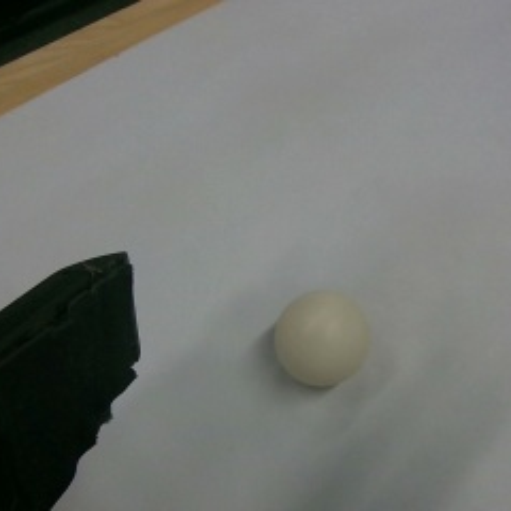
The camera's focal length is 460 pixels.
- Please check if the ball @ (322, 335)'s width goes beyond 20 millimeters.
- Yep
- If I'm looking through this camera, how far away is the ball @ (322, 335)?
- 18.4 centimeters
